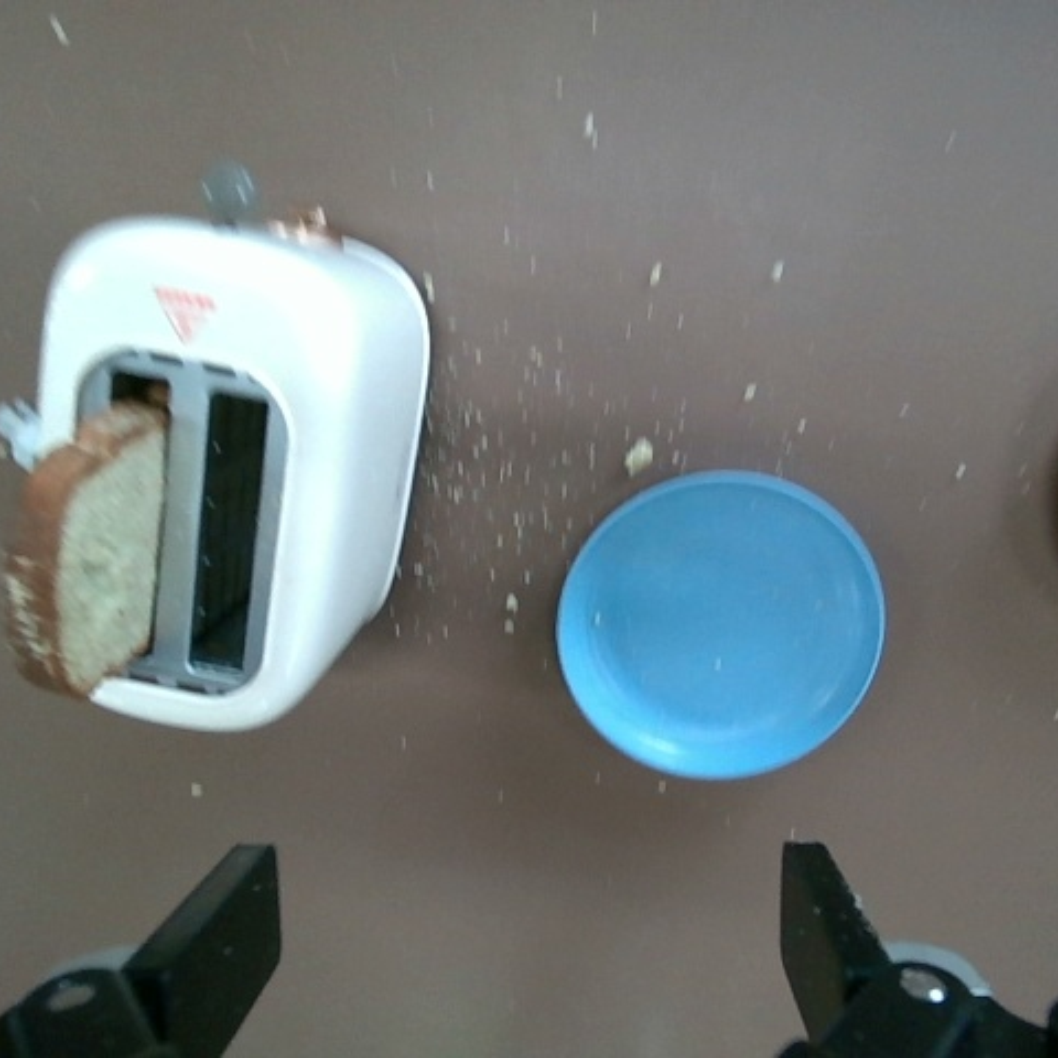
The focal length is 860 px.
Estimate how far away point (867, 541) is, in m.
0.53
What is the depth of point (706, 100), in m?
0.46
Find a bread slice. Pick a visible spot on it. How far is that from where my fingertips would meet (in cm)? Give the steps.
Where the fingertips would meet: pixel (534, 861), depth ≈ 16.4 cm
Bread slice: pixel (82, 556), depth ≈ 31.2 cm
Forward = object depth - fingertip depth = 31.2 - 16.4 = 14.8 cm
Right of the fingertips ≈ -17.6 cm
Down from the fingertips ≈ -5.6 cm
Straight-line distance = sqrt(forward^2 + right^2 + down^2) = sqrt(14.8^2 + (-17.6)^2 + (-5.6)^2) = 23.7 cm
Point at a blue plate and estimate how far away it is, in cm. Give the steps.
Position in the image: (719, 629)
Opposite edges: (558, 624), (882, 624)
Apparent span = 882 - 558 = 324 px
Real span ≈ 19.7 cm
Depth = focal length * real span / apparent span = 860 * 19.7 / 324 = 52.3 cm
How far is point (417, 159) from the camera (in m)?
0.47
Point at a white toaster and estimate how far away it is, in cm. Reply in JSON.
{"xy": [283, 340], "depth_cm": 33.8}
